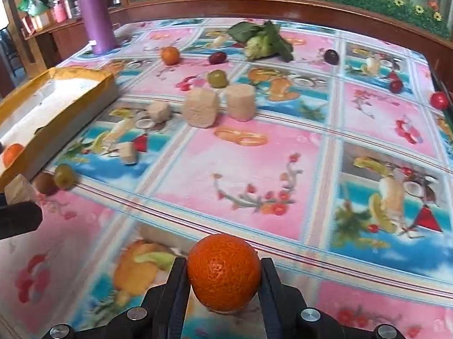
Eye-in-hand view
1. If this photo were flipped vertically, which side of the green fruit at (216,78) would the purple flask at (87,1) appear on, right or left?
Left
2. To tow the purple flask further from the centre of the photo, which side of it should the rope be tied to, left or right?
Left
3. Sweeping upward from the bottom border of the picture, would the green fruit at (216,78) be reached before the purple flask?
Yes
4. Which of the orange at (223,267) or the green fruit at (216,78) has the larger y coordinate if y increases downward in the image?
The orange
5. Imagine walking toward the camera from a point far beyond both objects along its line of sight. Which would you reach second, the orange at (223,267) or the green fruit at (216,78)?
The orange
